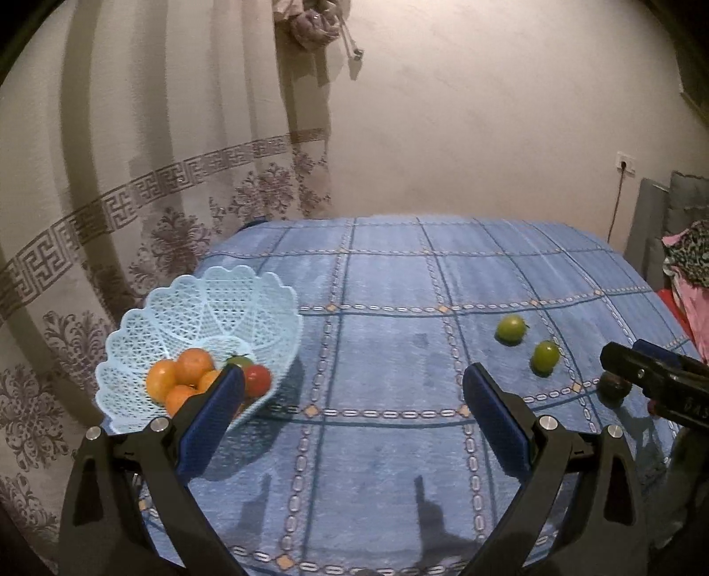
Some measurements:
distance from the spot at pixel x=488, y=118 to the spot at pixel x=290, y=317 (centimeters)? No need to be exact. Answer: 113 cm
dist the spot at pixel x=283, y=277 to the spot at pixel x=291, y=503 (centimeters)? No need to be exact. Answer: 28 cm
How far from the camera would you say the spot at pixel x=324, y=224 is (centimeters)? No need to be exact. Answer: 52 cm
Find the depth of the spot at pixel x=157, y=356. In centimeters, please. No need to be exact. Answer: 24 cm
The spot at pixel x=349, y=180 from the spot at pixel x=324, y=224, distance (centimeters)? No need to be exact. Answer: 66 cm
